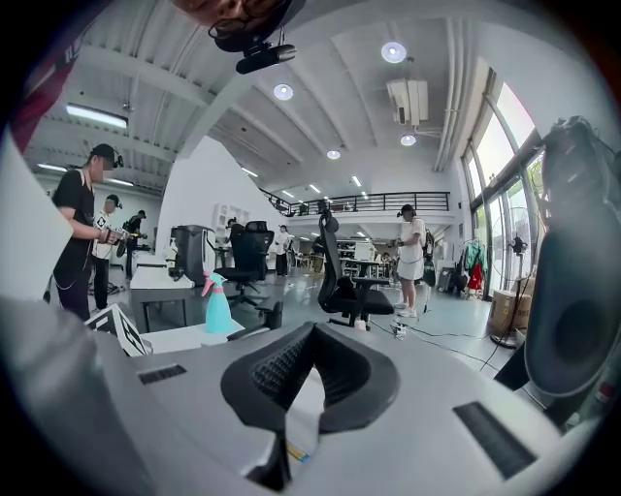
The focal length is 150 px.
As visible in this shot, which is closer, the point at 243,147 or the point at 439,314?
the point at 439,314

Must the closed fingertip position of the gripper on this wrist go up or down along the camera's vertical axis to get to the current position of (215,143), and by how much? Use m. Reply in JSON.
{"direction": "up", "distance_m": 2.883}

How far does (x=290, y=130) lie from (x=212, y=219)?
4982mm

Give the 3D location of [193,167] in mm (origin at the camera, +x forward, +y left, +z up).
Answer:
(2521, 2832, 1921)

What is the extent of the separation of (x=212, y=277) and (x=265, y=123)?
700.1 centimetres

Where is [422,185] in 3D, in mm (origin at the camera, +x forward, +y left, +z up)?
(4856, -4282, 2607)

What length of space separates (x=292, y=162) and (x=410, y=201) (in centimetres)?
608.7

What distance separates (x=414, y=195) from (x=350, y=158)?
3281 mm

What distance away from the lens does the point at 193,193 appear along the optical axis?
2.651m

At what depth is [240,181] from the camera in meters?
3.780

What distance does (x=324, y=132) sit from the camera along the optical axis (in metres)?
5.195

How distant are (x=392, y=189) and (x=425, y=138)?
2.445 m

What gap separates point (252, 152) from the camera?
6.115 m

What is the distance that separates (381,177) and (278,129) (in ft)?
16.002

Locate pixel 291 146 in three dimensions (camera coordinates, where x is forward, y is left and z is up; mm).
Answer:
(6122, 1182, 4969)

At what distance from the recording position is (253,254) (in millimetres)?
1826

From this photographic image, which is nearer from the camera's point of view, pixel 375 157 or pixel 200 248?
pixel 200 248

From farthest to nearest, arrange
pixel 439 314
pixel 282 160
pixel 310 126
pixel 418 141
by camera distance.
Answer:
pixel 282 160
pixel 310 126
pixel 418 141
pixel 439 314

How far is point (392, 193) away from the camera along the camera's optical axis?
214.09 inches

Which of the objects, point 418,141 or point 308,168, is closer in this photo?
point 418,141

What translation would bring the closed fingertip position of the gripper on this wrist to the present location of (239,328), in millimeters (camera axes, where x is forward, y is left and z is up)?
(315, 250, -211)

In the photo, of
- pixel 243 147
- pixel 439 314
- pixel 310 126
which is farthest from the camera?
pixel 243 147

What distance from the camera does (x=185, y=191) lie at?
2472mm

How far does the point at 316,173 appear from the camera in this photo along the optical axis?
6833 mm

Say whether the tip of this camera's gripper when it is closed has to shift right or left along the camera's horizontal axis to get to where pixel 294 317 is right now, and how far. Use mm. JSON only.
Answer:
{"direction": "left", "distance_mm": 259}

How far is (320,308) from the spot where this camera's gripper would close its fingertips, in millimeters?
2101

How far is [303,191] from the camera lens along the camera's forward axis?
758.4cm
